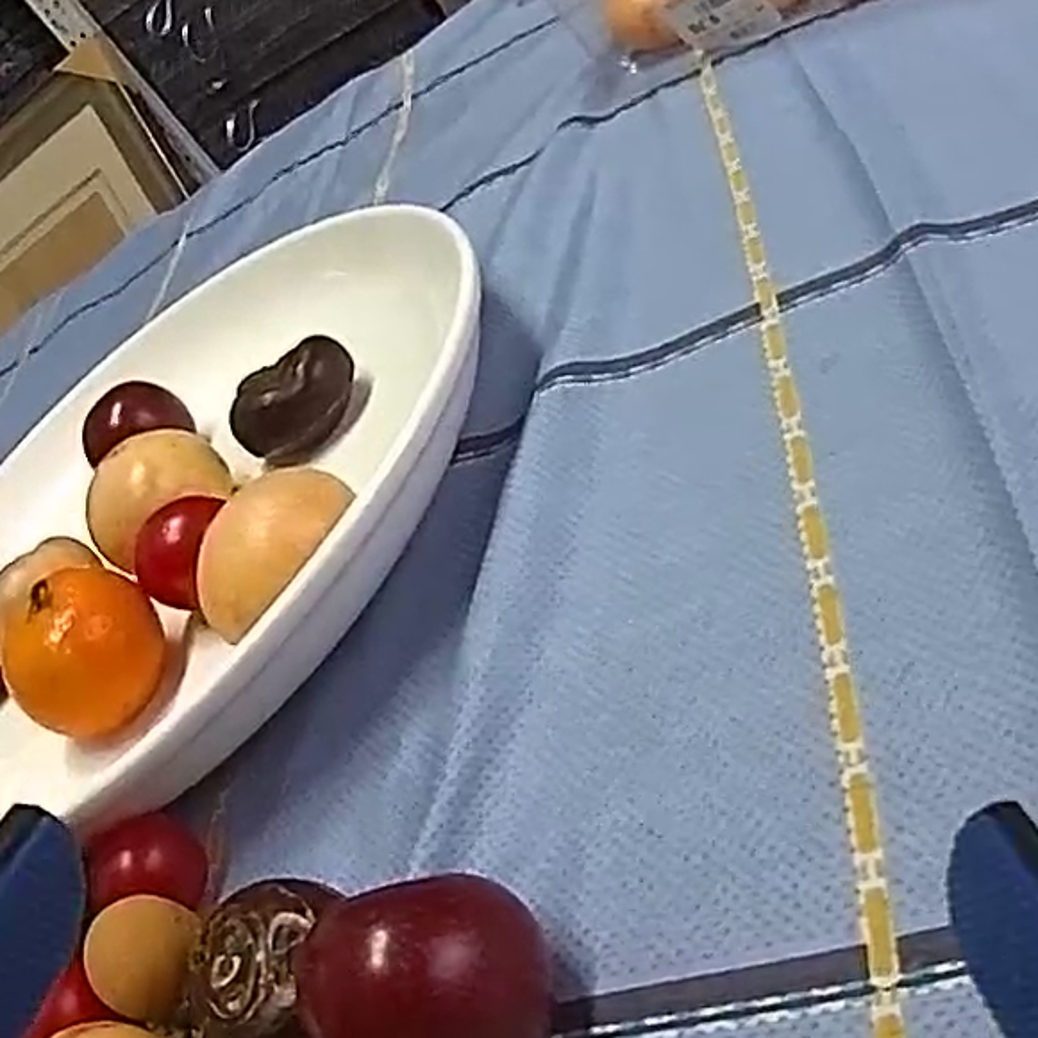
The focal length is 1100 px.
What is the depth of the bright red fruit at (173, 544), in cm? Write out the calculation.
Physical span ≈ 2.9 cm
Opposite edges: (158, 602), (187, 495)
Span in pixels = √((187 - 158)² + (602 - 495)²) = 111 px
Depth = focal length · physical span / span in pixels = 1100 · 2.9 / 111 = 28.7 cm
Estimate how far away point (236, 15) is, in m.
1.311
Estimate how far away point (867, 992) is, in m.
0.143
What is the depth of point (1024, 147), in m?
0.246
